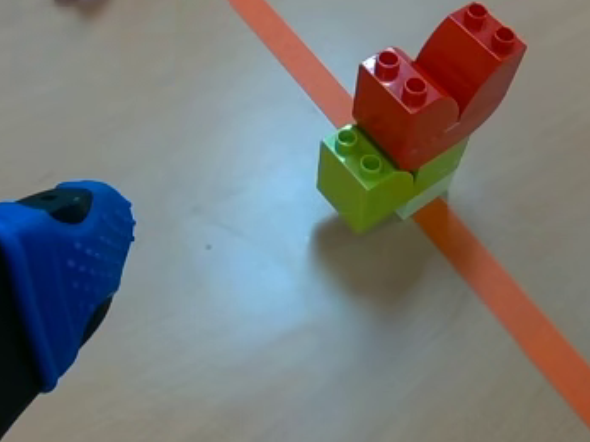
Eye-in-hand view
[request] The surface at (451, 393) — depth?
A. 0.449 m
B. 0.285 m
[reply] B. 0.285 m
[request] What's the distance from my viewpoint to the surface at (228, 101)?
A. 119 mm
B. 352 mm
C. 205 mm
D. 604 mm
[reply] B. 352 mm
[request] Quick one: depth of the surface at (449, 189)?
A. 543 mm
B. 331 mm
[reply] B. 331 mm
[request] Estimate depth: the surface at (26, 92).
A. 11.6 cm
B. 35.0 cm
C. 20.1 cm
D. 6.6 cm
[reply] B. 35.0 cm
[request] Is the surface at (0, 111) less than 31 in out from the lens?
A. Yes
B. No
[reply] A. Yes
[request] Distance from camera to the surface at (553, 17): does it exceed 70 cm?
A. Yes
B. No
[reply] B. No
